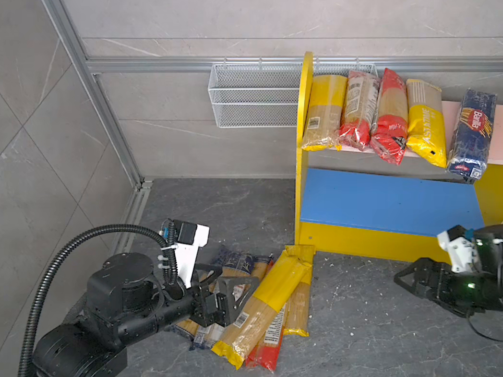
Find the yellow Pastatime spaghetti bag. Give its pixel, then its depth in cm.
(429, 142), 68.1 cm
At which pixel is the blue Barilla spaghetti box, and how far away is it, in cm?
(470, 152), 65.4 cm
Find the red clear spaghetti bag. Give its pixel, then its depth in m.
(264, 355), 0.808 m
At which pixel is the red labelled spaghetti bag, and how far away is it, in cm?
(359, 137), 68.6 cm
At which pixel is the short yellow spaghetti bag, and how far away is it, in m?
(297, 311), 0.893 m
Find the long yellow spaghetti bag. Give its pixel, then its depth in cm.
(235, 342), 80.5 cm
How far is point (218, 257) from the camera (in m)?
0.994
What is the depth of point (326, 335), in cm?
88.3
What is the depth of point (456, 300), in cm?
56.7
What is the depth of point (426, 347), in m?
0.867
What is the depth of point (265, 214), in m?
1.133
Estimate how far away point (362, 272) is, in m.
1.000
